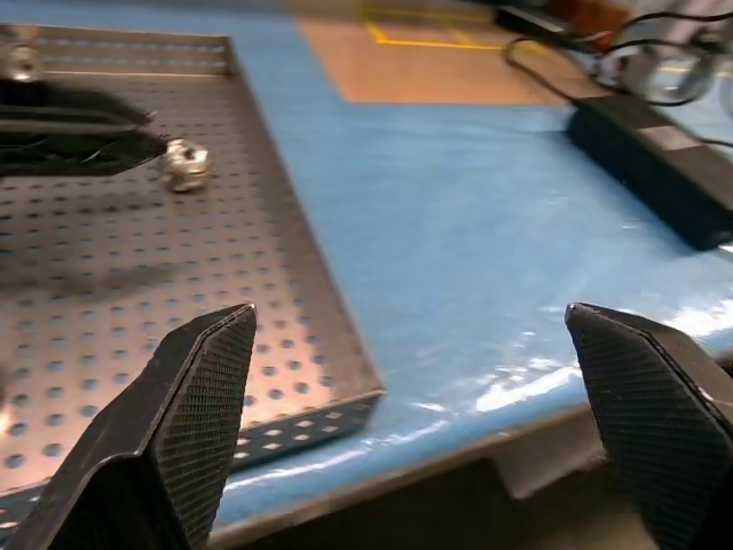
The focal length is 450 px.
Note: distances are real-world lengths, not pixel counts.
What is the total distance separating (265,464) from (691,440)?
18.8 cm

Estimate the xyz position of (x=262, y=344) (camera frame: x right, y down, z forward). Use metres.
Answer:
(-0.055, 0.040, 0.260)

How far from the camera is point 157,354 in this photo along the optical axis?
7.4cm

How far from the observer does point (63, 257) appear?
0.883 ft

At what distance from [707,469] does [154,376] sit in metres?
0.080

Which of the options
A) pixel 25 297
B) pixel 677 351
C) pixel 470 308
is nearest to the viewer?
pixel 677 351

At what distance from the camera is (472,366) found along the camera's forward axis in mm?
281

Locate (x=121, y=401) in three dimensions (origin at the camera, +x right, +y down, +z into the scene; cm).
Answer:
(-3.4, 1.8, 6.5)

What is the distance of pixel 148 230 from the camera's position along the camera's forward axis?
11.84 inches

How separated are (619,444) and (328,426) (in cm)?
15.8

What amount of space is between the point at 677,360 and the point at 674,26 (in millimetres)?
700

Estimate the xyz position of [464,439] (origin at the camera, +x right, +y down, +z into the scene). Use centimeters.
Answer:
(5.9, 9.2, 25.2)

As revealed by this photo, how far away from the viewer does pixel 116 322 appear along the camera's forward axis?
246 mm

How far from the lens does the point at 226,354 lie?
8.5cm

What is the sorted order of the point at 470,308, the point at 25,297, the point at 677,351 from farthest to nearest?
1. the point at 470,308
2. the point at 25,297
3. the point at 677,351

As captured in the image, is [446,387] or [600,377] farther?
[446,387]

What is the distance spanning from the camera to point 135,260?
0.281 metres

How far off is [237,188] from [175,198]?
0.150ft

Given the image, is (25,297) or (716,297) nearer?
(25,297)

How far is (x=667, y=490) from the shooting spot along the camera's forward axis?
6.8cm

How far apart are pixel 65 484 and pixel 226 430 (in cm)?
3.1

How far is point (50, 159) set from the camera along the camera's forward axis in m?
0.226

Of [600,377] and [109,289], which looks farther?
[109,289]
